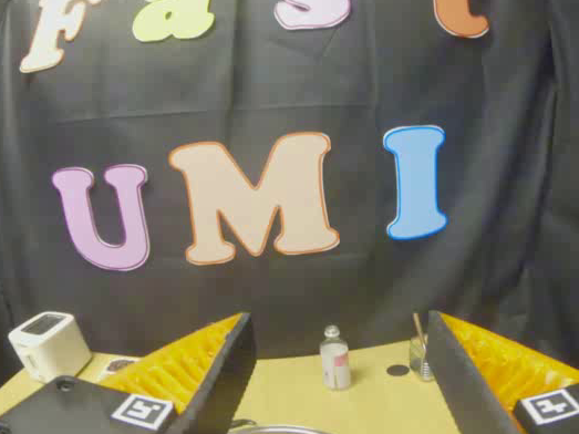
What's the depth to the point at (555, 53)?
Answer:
77.4 cm
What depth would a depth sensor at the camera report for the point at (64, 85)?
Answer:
67.8 cm
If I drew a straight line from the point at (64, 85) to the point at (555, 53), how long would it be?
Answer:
142.4 cm
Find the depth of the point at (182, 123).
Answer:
76.6 cm
